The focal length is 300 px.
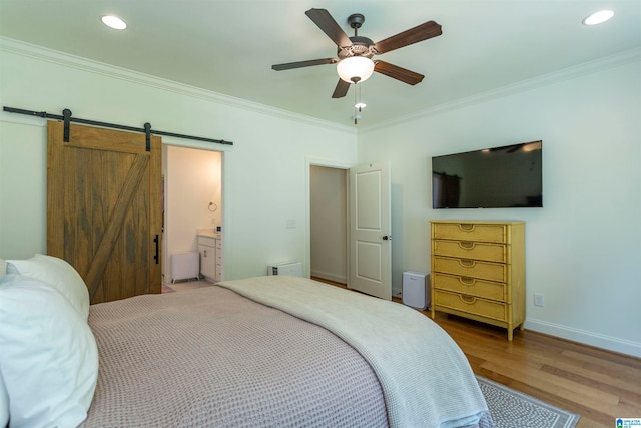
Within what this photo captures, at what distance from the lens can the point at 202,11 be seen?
2.03m

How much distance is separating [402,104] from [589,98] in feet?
5.86

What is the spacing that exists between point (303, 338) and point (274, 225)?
8.94ft

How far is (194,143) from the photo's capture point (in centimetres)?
329

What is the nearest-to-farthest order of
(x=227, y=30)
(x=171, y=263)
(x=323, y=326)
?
(x=323, y=326) < (x=227, y=30) < (x=171, y=263)

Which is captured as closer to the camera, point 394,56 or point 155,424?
point 155,424

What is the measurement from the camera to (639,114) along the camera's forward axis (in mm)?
2555

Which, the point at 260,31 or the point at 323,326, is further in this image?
the point at 260,31

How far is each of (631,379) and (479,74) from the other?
9.11 ft

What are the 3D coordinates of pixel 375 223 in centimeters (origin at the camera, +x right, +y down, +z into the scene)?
(78, 13, 433)

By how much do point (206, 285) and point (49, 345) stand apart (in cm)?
431

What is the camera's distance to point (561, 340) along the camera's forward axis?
2930mm

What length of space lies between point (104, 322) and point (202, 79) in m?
2.43

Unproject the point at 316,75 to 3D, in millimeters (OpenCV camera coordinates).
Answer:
(-34, -1330, 2930)

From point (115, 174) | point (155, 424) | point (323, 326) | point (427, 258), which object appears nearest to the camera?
point (155, 424)

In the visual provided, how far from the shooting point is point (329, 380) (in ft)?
3.54

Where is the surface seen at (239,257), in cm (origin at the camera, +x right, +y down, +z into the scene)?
(-96, 51, 363)

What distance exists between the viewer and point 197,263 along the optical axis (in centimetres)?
531

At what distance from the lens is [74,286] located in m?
1.60

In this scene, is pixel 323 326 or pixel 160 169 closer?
pixel 323 326

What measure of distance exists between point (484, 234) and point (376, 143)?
2189 mm

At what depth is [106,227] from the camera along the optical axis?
9.03 feet

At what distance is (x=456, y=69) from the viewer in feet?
9.36
